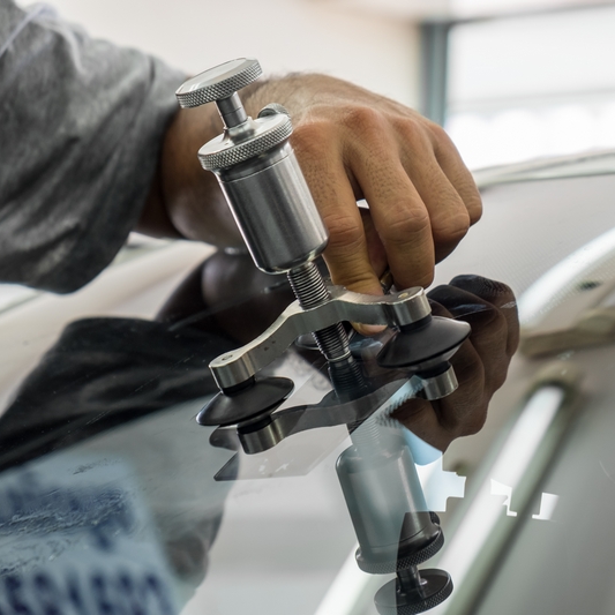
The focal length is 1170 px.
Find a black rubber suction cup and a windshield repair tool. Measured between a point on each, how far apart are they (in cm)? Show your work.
Black rubber suction cup: at (245, 402), depth ~ 44.7 cm
Windshield repair tool: at (293, 253), depth ~ 43.8 cm
Gap across the image ~ 6.0 cm
Depth gap = 44.7 - 43.8 = 0.9 cm
Distance = sqrt(gap across the image**2 + depth gap**2) = sqrt(6.0**2 + 0.9**2) = 6.1 cm
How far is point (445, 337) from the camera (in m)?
0.444
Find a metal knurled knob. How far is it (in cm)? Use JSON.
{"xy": [218, 82], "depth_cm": 41.2}
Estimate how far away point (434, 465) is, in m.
0.378
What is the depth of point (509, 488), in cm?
35.8
